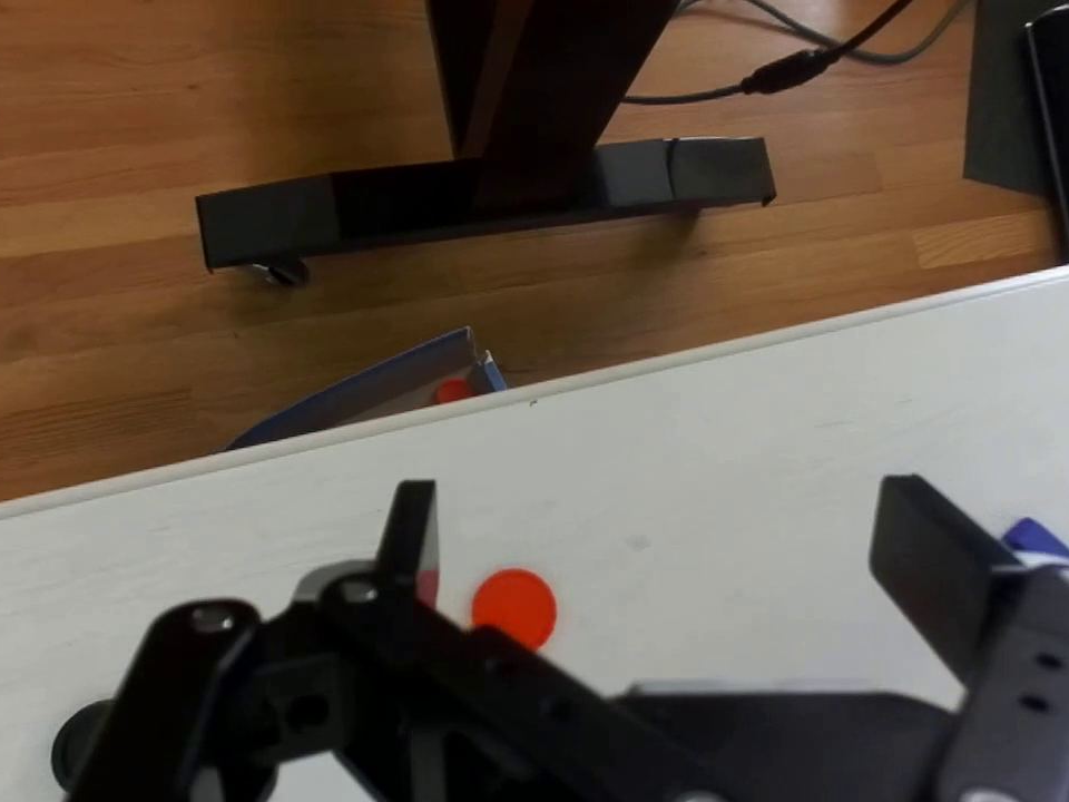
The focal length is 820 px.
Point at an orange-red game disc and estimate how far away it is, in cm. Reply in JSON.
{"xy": [515, 603], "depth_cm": 30.8}
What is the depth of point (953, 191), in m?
1.118
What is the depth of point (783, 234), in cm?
106.6
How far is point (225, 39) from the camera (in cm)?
99.0
